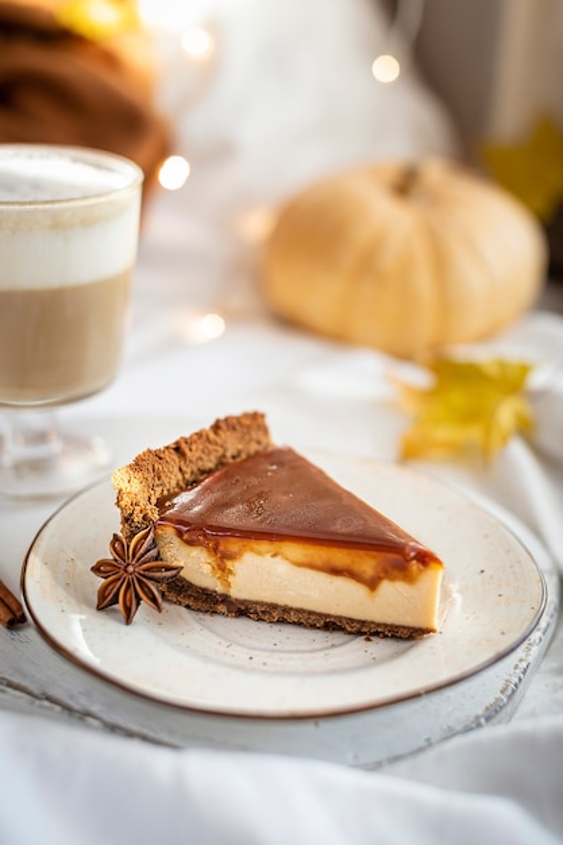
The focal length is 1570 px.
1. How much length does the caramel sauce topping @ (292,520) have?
10 centimeters
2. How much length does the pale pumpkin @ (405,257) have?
16 centimeters
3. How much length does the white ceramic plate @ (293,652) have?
17 centimeters
